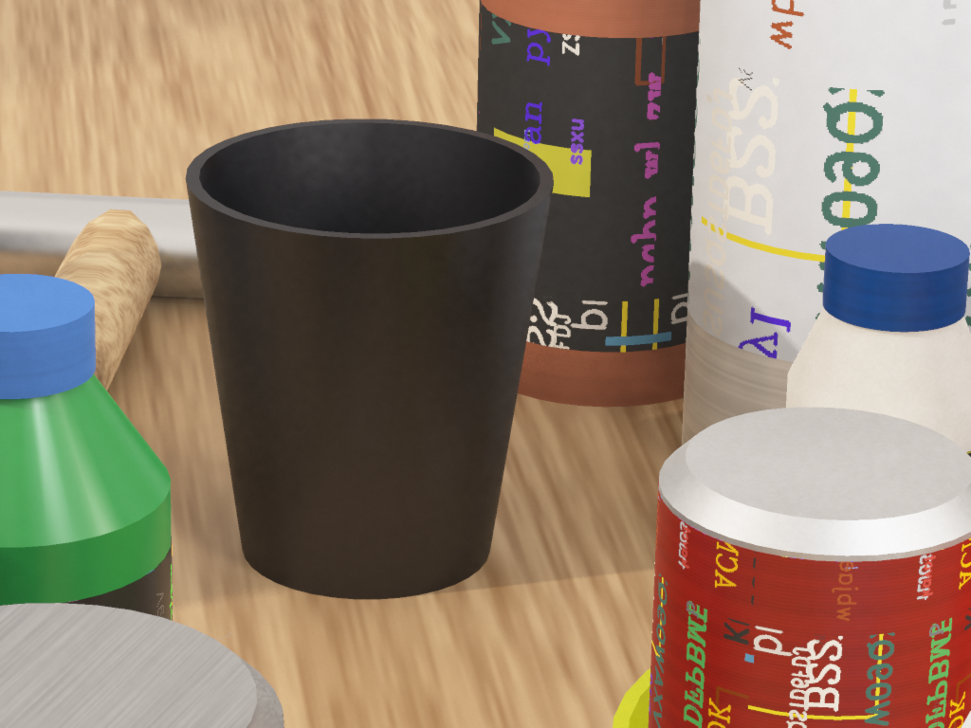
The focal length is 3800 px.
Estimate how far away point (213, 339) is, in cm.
85.2
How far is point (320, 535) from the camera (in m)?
0.850
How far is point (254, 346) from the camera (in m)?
0.835
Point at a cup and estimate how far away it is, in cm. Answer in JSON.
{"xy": [368, 342], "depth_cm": 82.4}
